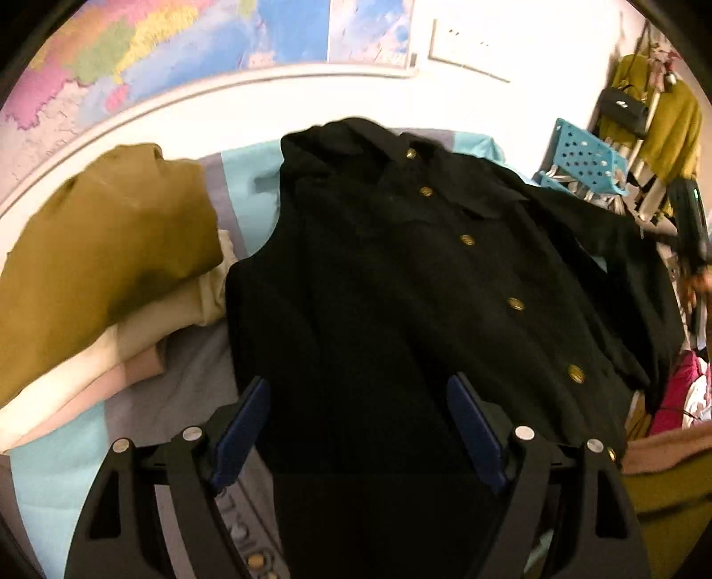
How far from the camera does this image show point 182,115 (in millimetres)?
218

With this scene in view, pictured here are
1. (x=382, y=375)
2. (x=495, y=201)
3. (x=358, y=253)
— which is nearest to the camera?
(x=382, y=375)

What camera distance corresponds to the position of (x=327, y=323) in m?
0.161

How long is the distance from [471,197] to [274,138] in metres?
0.274

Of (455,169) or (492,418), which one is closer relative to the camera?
(492,418)

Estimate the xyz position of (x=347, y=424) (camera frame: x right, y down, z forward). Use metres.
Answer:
(-0.006, 0.062, 0.127)

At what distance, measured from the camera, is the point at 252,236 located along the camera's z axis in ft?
0.885

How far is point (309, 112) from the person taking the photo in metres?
0.319

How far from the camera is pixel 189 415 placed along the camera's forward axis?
0.147 m

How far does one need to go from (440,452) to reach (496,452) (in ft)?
0.208

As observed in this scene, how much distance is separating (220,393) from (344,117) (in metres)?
0.400

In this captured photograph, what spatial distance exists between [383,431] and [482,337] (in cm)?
8.8

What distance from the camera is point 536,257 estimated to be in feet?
0.716

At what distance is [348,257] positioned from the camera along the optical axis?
19.4 centimetres

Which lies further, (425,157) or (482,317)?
(425,157)

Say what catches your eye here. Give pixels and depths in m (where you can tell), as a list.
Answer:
- large black coat (401,285): 0.182 m
- blue plastic rack (583,156)
- wall map (134,54)

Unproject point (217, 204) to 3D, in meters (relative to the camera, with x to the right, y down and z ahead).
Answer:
(-0.174, -0.121, 0.289)

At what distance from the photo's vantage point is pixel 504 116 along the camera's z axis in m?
0.474
